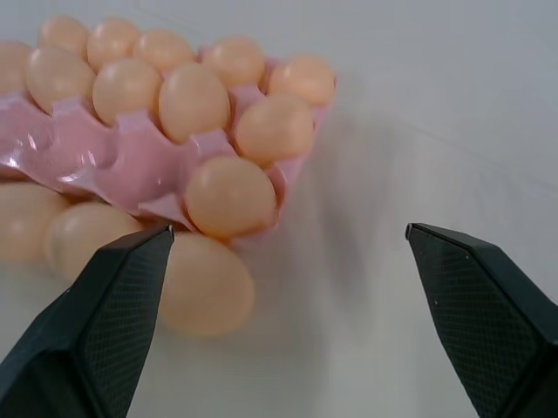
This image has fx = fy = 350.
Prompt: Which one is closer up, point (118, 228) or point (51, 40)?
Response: point (118, 228)

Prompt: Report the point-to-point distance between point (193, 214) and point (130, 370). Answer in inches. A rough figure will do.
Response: 3

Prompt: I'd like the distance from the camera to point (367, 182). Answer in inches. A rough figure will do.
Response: 8

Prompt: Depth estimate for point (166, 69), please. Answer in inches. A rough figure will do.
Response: 8

